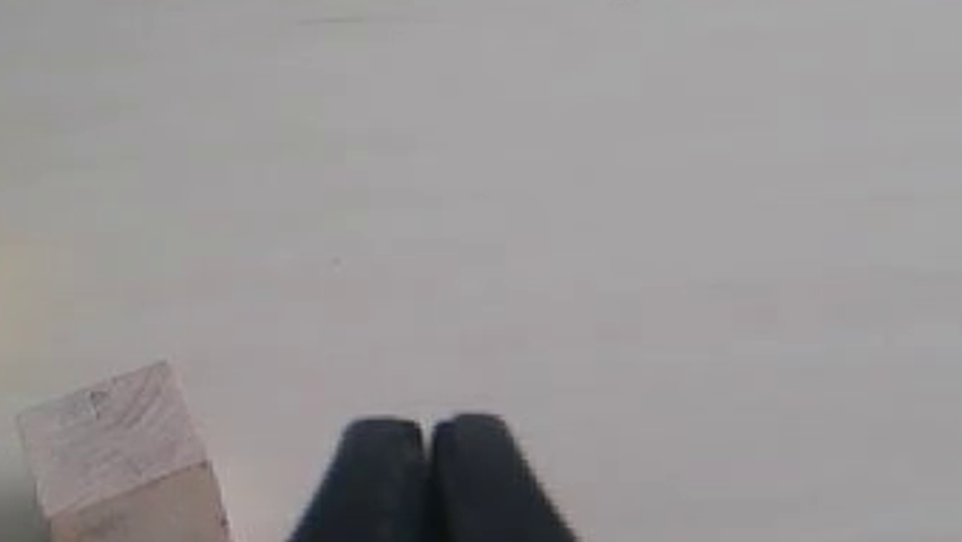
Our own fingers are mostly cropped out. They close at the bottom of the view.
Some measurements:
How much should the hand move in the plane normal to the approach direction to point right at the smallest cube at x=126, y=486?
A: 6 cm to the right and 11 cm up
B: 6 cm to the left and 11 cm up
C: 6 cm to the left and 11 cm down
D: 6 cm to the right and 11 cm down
C
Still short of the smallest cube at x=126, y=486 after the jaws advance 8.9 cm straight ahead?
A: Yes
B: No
A
